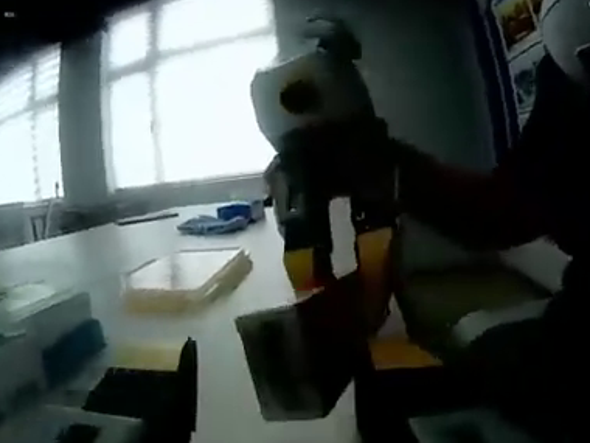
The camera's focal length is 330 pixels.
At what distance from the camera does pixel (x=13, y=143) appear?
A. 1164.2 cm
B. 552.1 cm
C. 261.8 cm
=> C
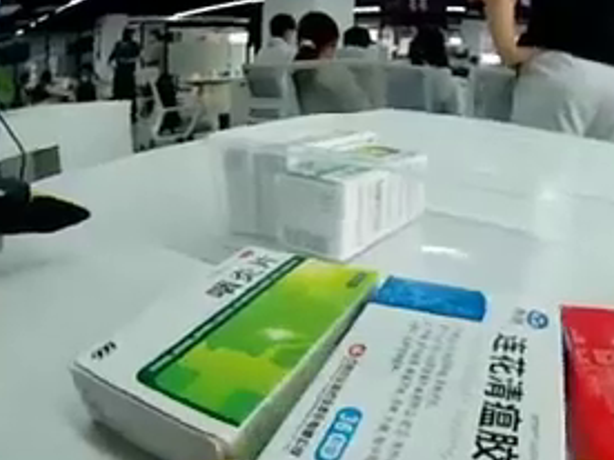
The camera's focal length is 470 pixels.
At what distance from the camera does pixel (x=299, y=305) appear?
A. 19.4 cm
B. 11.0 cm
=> A
